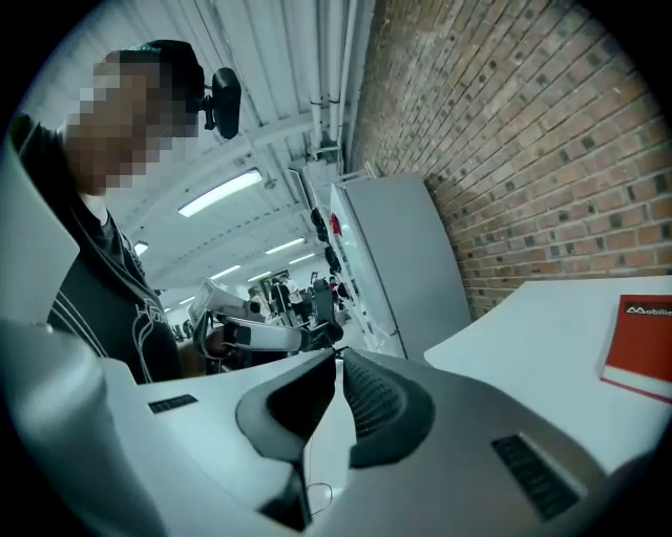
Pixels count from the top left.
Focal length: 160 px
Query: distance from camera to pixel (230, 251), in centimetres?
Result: I'd say 386.0 cm.
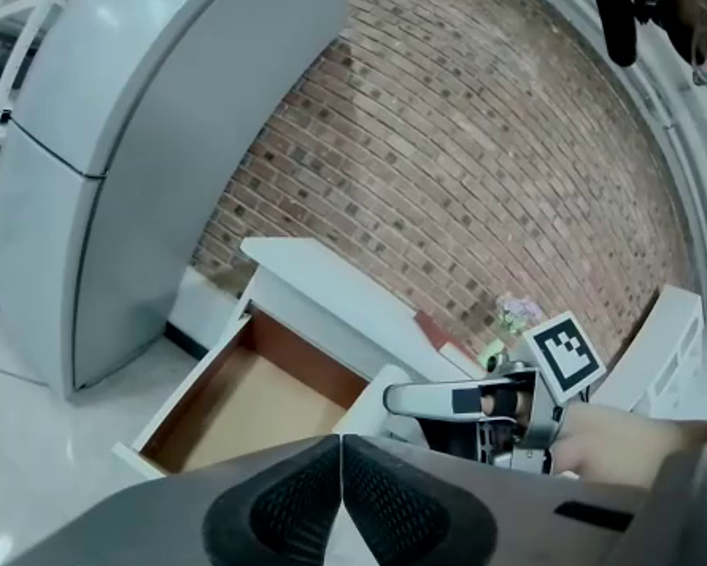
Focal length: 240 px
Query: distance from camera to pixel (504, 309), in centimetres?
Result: I'd say 89.6 cm.
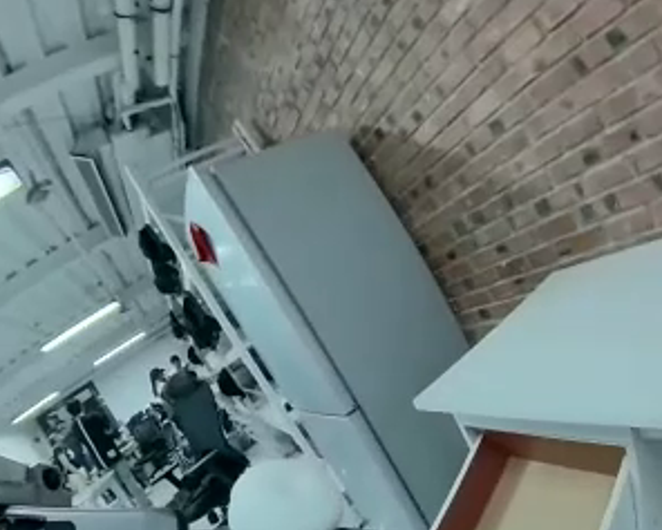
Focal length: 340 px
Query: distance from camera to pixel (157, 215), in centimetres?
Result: I'd say 151.4 cm.
